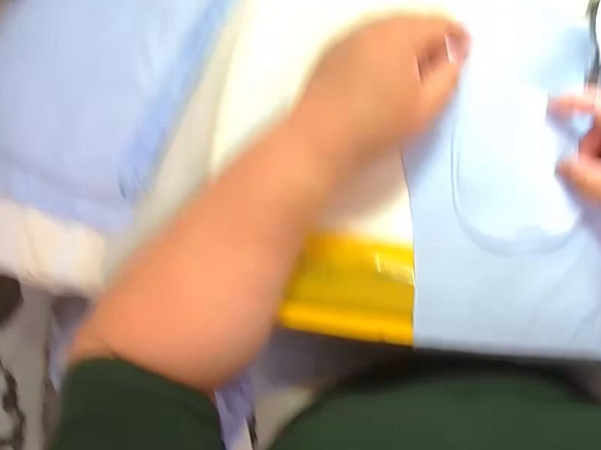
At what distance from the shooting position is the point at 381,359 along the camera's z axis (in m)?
0.399

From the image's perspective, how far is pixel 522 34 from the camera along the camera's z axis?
31.2 centimetres

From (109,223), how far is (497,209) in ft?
0.949

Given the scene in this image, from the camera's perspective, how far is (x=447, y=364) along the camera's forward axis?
379 millimetres

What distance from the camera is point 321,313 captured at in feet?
1.026

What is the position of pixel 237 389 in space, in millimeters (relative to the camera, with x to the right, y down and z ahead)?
(-89, 220, 589)

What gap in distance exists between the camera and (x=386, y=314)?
297 mm

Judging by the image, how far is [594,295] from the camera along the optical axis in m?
0.266

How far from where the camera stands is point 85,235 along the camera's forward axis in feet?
1.142

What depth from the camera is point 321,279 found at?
319 mm

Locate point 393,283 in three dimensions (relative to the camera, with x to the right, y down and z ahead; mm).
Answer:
(61, 39, 299)

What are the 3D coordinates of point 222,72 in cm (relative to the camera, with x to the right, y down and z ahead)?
(-6.5, -12.2, 35.5)

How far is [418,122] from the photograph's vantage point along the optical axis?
25.5cm
